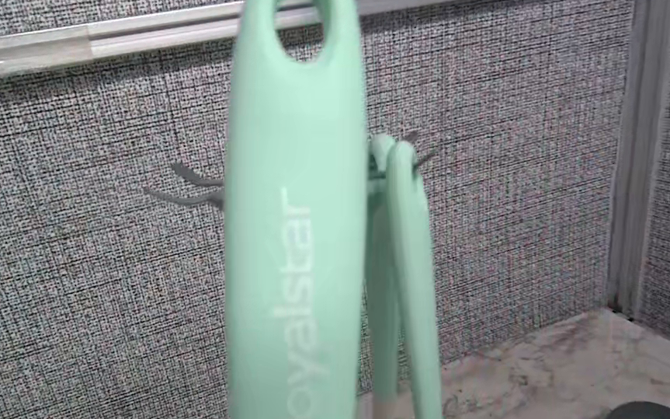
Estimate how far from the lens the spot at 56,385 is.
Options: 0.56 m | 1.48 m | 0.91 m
0.56 m
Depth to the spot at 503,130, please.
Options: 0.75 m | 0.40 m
0.75 m
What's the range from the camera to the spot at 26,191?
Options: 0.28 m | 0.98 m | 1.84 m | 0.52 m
0.52 m
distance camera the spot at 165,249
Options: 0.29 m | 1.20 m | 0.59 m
0.59 m
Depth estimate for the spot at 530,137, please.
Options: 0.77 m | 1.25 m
0.77 m
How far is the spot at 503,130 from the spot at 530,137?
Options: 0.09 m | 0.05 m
0.05 m
